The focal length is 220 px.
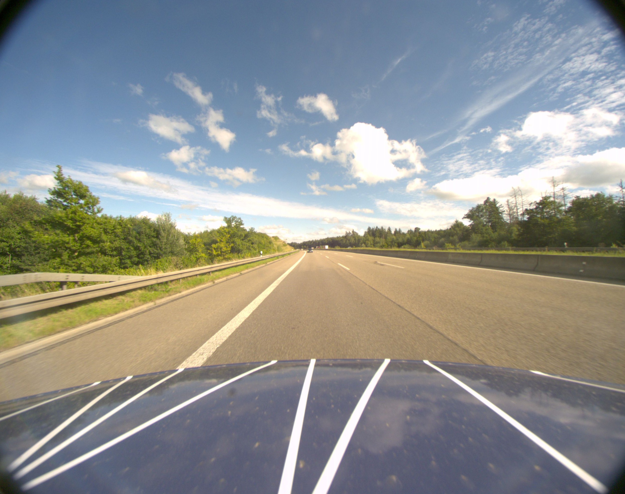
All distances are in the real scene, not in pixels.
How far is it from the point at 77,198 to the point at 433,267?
20188 mm

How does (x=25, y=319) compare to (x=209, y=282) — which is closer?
(x=25, y=319)

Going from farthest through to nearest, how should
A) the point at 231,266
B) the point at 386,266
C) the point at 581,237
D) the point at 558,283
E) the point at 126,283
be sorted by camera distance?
the point at 581,237 > the point at 386,266 > the point at 231,266 > the point at 558,283 > the point at 126,283

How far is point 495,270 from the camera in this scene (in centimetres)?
1226

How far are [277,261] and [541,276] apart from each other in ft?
73.4

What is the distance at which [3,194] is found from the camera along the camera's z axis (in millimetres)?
30628

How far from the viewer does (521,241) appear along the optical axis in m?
68.2

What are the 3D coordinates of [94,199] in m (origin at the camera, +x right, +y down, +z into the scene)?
(-11.39, -2.60, 11.40)

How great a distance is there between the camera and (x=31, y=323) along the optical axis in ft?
15.2

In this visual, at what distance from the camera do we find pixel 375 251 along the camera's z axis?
38380mm

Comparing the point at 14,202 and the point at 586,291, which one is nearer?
the point at 586,291

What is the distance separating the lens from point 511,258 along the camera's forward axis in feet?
39.5

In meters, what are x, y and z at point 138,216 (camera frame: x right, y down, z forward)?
(-30.52, -5.63, 38.16)

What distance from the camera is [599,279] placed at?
26.7 feet

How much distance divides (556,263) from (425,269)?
18.2 ft

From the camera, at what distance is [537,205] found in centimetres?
6821

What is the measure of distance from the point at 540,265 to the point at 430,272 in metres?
4.71

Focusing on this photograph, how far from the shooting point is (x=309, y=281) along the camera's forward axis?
10.4 meters

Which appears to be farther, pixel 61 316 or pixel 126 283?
pixel 126 283

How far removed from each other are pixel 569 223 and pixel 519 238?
35.9 ft

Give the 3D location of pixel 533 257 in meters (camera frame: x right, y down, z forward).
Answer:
(10.85, 0.39, 10.83)

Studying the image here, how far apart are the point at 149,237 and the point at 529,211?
98723mm

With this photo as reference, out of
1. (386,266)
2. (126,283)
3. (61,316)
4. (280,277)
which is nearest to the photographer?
(61,316)
